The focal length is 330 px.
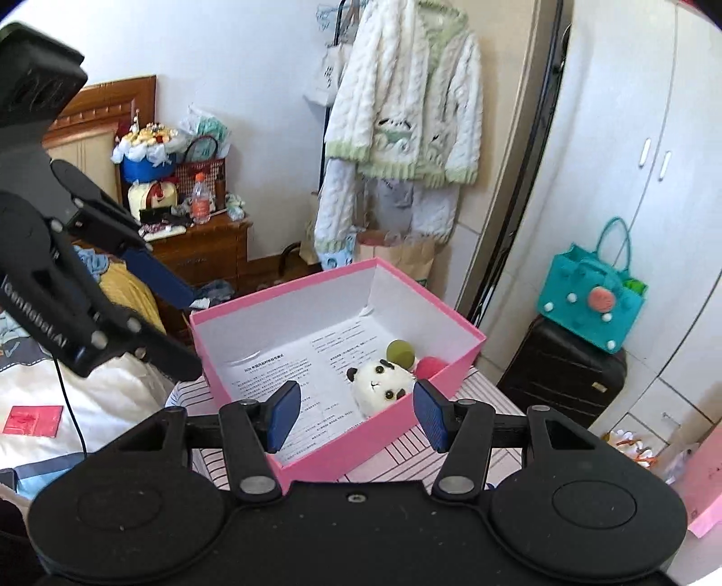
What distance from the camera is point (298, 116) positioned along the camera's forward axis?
1313mm

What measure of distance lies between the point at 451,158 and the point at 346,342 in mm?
869

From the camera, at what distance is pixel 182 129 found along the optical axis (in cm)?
99.4

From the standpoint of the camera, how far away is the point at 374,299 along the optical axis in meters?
0.528

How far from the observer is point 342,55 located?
103.5 cm

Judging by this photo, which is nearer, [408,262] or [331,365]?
[331,365]

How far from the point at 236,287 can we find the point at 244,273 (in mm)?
67

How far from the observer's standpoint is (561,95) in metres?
0.728

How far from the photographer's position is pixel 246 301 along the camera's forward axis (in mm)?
375

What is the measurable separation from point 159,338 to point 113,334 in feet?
0.086

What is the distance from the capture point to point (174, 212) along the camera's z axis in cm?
103.0

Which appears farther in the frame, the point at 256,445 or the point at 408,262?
the point at 408,262

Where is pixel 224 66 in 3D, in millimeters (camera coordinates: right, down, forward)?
(-520, -978, 986)

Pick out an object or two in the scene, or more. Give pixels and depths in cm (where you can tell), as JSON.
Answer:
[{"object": "box", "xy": [451, 356]}, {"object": "knit jacket", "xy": [402, 122], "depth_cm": 88.0}]

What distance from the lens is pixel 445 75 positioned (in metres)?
0.860

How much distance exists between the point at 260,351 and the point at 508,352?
3.474 feet

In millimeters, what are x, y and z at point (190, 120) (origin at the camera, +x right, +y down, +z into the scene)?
(-636, -745, 1020)

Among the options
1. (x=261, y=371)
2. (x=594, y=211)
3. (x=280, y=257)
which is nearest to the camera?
(x=261, y=371)
